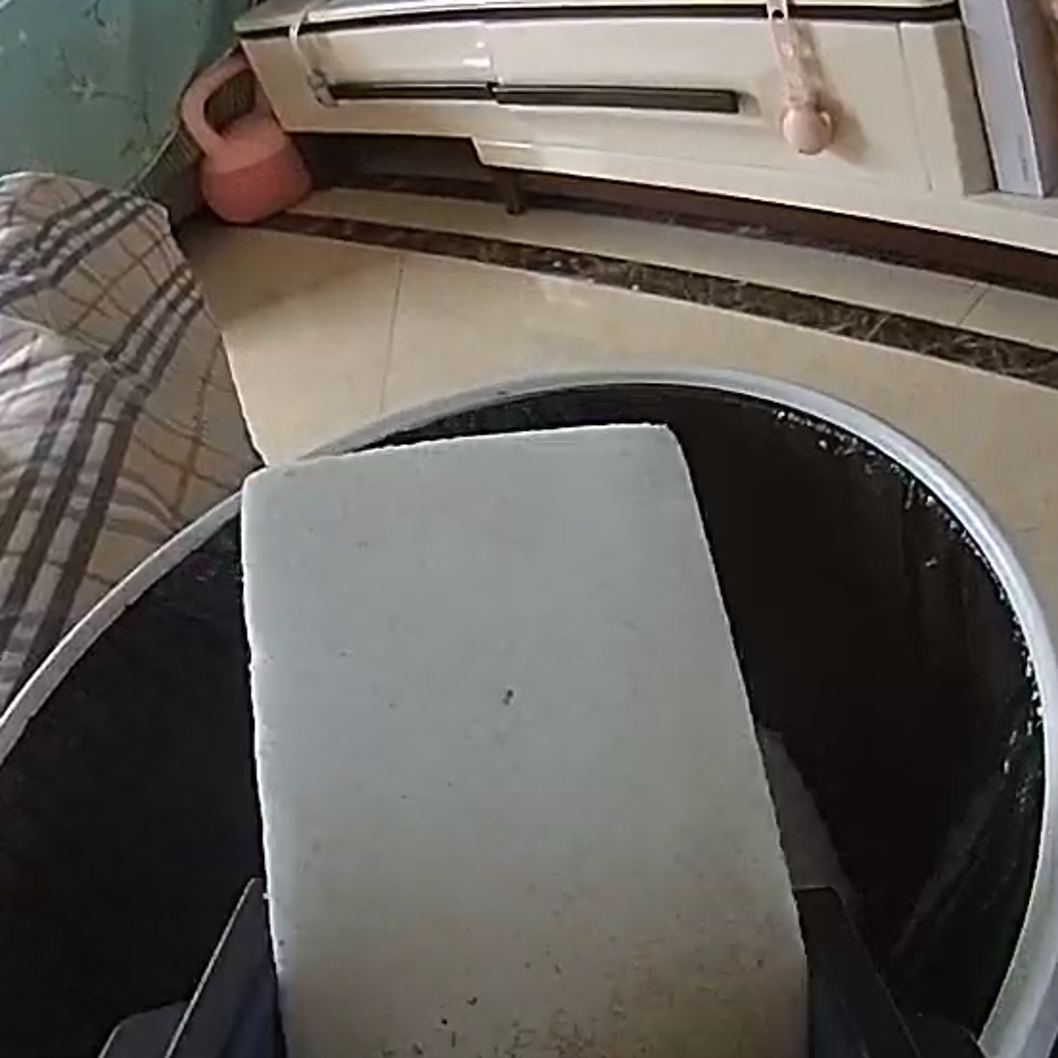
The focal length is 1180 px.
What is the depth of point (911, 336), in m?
1.024
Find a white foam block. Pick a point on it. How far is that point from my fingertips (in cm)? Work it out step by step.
Where the fingertips would meet: pixel (540, 933), depth ≈ 12.9 cm
White foam block: pixel (524, 869), depth ≈ 10.3 cm
Ahead = object depth − fingertip depth = 10.3 − 12.9 = -2.6 cm
Right of the fingertips ≈ -0.2 cm
Down from the fingertips ≈ -1.3 cm
Straight-line distance = √(ahead² + right² + down²) = √((-2.6)² + (-0.2)² + (-1.3)²) = 2.9 cm
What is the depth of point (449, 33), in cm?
128.0
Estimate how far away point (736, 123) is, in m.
1.084
